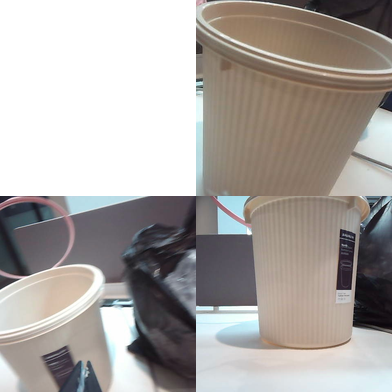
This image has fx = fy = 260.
Of the two, the can seen at (281, 118) and the surface at (213, 22), the one nearest the camera is the can seen at (281, 118).
In camera coordinates, the surface at (345, 178) has a depth of 19.3 inches.
Measured point to point, the can seen at (281, 118) and the surface at (345, 178) are 11.8 inches apart.
The surface at (278, 15) lies at a distance from the surface at (297, 143) of about 8.9 inches.
The surface at (201, 170) lies at a distance from the surface at (222, 171) of about 5.2 inches.
